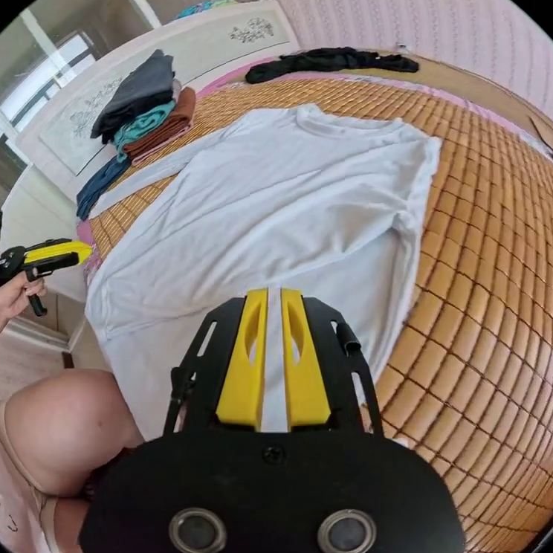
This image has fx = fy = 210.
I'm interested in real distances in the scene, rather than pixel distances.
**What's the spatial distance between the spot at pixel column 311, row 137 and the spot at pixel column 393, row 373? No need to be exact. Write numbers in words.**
three hundred fifty-five millimetres

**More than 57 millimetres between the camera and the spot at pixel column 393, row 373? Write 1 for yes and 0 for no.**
1

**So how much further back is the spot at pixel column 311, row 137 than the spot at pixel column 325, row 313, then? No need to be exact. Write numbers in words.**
two hundred eleven millimetres

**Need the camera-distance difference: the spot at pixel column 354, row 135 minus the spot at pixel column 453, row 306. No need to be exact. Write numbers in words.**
one hundred thirty-seven millimetres

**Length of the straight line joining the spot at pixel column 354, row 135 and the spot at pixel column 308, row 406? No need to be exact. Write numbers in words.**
three hundred sixty-four millimetres

